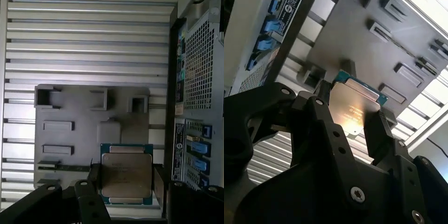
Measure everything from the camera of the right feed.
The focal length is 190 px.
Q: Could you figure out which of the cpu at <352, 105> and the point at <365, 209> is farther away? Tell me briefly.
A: The cpu at <352, 105> is deeper.
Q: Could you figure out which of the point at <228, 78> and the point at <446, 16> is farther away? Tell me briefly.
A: The point at <446, 16> is deeper.
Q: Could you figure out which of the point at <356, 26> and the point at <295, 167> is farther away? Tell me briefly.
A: The point at <356, 26> is deeper.
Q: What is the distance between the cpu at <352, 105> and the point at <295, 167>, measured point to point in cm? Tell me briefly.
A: Around 7.6 centimeters.
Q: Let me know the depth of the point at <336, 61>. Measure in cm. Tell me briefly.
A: Roughly 32.8 centimeters from the viewpoint.
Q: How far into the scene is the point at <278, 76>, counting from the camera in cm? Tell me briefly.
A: Looks like 35.6 centimeters.
